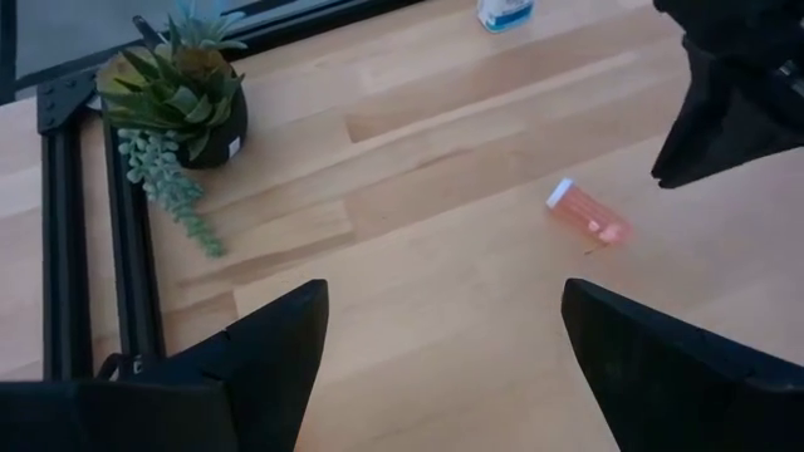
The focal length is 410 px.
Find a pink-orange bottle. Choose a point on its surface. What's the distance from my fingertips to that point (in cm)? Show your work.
Where the fingertips would meet: pixel (443, 300), depth ≈ 11.0 cm
Pink-orange bottle: pixel (573, 206), depth ≈ 33.2 cm
Ahead = object depth - fingertip depth = 33.2 - 11.0 = 22.2 cm
Right of the fingertips ≈ 12.7 cm
Down from the fingertips ≈ -3.8 cm
Total distance = sqrt(ahead^2 + right^2 + down^2) = sqrt(22.2^2 + 12.7^2 + (-3.8)^2) = 25.9 cm
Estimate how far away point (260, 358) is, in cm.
7.0
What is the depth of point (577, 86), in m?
0.383
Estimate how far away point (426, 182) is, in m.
0.353
